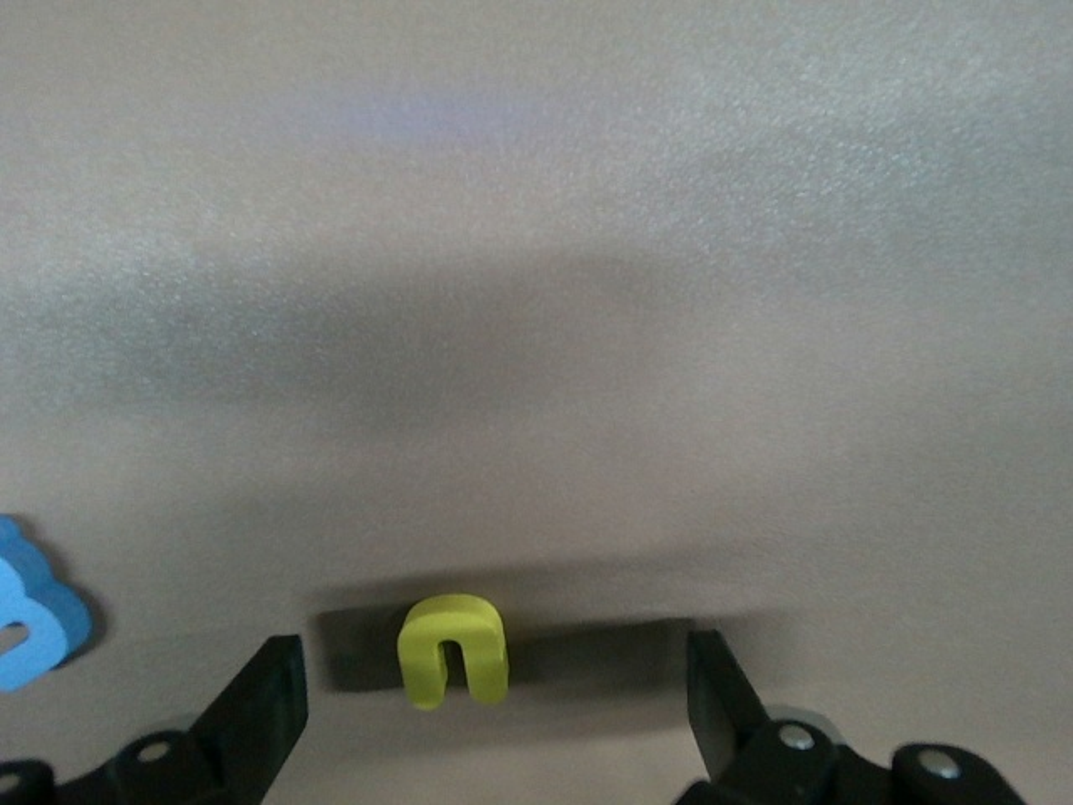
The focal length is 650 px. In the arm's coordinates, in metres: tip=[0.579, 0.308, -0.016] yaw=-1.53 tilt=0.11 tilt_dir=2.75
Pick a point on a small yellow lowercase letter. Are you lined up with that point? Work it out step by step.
Small yellow lowercase letter: at (453, 621)
Going straight down, the gripper lands at: (497, 641)
Gap right in the image ≈ -0.007 m
Gap up in the image ≈ 0.017 m
Image right, in the arm's axes = (cos(yaw), sin(yaw)) = (cos(-1.53), sin(-1.53)) = (0.041, -0.999)
Image up, in the arm's axes = (-sin(yaw), cos(yaw)) = (0.999, 0.041)
Move = gap right · image right + gap up · image up = -0.007 · (0.041, -0.999) + 0.017 · (0.999, 0.041) = (0.017, 0.008) m
New position = tip + move = (0.579, 0.308) + (0.017, 0.008) = (0.596, 0.316) m
Length of the move = √(0.017² + 0.008²) = 0.019 m
Lined up (within 0.02 m)? 0.019 < 0.02, so yes
